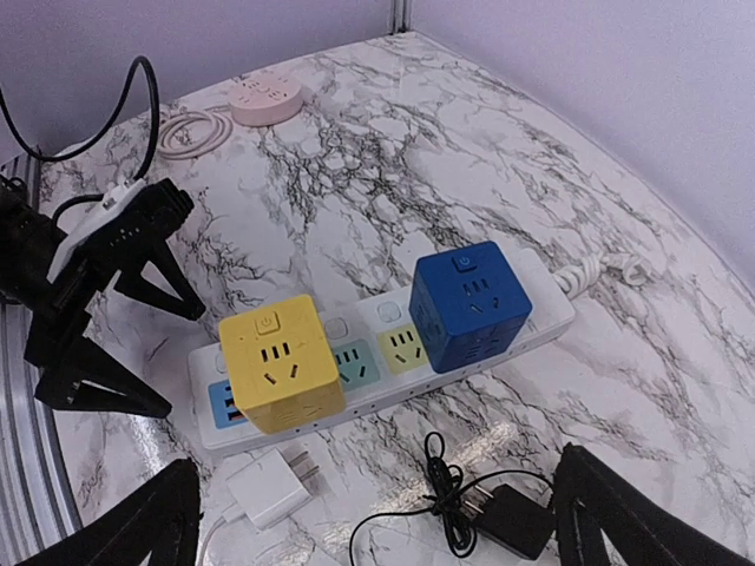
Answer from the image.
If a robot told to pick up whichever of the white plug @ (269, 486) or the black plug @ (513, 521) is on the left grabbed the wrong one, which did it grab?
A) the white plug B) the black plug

B

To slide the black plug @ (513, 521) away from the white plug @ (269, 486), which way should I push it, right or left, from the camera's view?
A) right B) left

A

